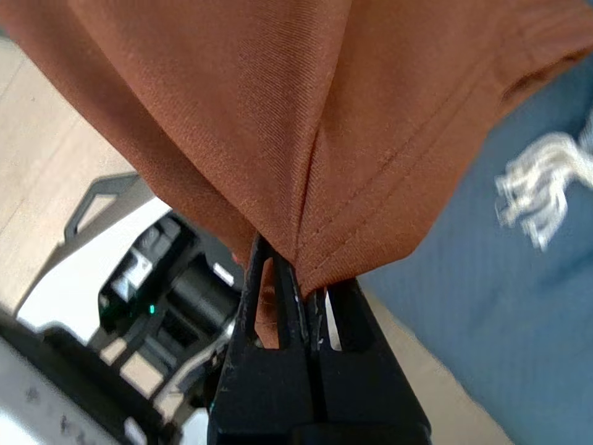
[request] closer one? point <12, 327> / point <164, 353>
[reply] point <12, 327>
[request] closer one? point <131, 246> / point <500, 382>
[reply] point <500, 382>
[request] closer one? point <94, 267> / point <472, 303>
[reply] point <472, 303>
